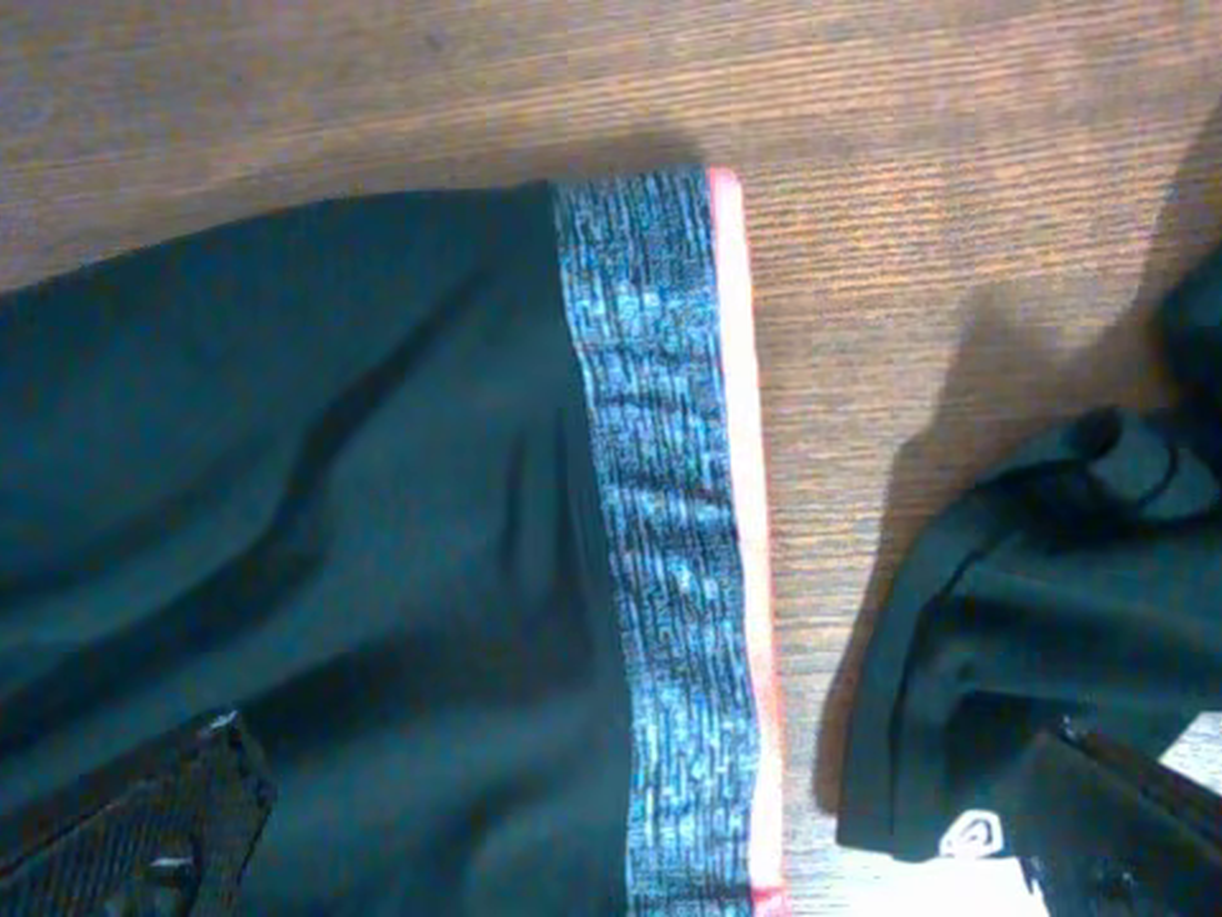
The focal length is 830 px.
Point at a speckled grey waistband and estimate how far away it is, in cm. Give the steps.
Pixel: (635, 220)
Edge pixels: (609, 551), (736, 539)
Span in the image = √((736 − 609)² + (551 − 539)²) = 128 px
Physical span ≈ 3.4 cm
Depth = focal length × physical span / span in the image = 830 × 3.4 / 128 = 22.0 cm
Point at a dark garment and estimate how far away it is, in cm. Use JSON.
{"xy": [1195, 561], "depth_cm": 18.3}
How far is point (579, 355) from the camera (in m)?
0.217
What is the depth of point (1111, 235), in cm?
21.8
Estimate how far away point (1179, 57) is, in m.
0.215
